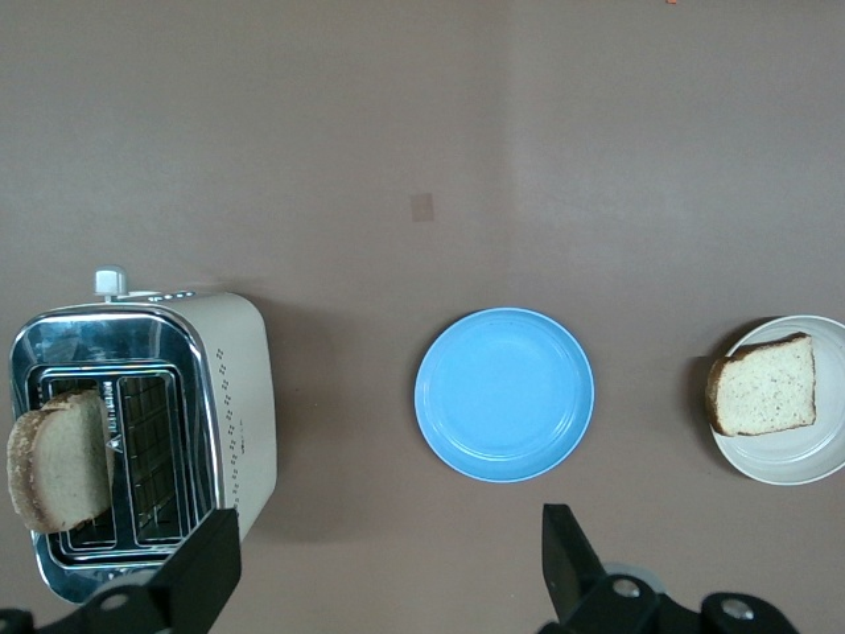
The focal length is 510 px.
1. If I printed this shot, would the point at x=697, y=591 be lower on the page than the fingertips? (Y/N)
Y
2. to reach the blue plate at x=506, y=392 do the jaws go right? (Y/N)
Y
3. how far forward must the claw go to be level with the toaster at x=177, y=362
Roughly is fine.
About 0.23 metres
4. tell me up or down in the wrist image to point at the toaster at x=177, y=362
Up
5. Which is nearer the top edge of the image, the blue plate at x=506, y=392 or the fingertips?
The blue plate at x=506, y=392
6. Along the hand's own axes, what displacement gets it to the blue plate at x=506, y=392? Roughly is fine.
Right by 0.10 metres, down by 0.05 metres, forward by 0.41 metres
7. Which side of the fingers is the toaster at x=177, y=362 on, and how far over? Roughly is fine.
Left by 0.18 metres
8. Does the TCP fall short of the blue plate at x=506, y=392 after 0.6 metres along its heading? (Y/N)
N
